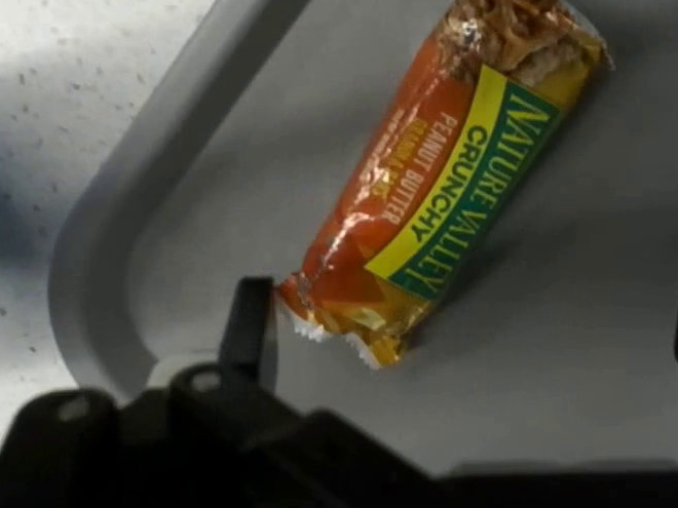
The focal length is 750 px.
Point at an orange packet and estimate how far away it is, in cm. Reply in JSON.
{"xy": [446, 160], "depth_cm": 20.7}
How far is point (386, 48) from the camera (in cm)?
22.3
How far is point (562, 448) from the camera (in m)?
0.26
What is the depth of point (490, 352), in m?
0.25
